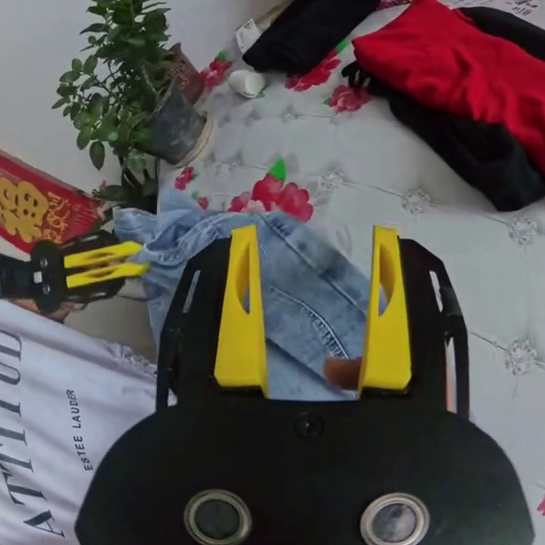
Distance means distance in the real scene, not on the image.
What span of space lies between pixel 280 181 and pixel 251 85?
292 mm

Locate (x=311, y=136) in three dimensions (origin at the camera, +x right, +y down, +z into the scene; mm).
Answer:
(56, -204, 336)

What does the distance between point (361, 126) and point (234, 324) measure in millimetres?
320

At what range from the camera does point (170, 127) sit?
1.505 feet

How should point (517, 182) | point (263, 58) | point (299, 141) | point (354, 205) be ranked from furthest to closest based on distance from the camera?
point (263, 58)
point (299, 141)
point (354, 205)
point (517, 182)

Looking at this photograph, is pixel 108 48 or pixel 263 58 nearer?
pixel 108 48

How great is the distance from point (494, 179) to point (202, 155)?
0.568 m

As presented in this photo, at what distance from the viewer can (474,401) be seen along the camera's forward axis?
0.153 m

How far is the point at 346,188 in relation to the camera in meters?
0.278

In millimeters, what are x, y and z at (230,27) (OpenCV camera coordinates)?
(-168, -793, 567)

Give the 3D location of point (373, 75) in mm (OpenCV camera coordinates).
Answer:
(132, -261, 248)

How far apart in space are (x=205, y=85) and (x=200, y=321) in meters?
0.875

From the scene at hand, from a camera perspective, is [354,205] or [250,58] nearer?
[354,205]

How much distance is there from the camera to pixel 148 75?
1.179 ft

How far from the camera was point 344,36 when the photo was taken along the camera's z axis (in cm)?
33.7

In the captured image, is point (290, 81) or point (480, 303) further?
point (290, 81)

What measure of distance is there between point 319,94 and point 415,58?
0.191m

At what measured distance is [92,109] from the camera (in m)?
0.312

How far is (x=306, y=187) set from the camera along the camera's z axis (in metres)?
0.319

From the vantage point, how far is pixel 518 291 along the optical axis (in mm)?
145

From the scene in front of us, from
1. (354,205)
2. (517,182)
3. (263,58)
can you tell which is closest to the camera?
(517,182)

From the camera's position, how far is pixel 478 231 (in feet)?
0.577

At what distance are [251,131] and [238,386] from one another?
1.589 feet
